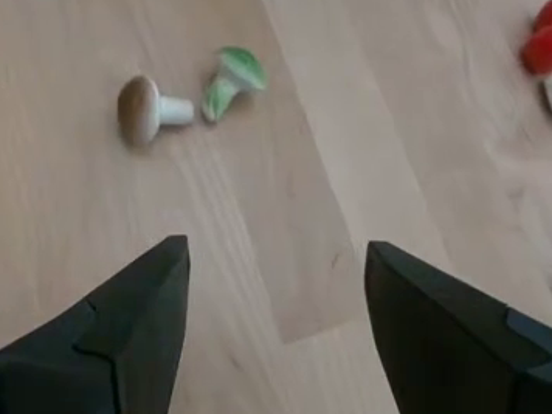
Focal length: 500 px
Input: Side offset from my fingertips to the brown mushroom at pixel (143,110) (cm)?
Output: left 5.0 cm
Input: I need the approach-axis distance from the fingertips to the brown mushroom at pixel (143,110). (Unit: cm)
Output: 11.4 cm
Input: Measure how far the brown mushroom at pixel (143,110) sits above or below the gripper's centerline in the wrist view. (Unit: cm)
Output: up 0.4 cm
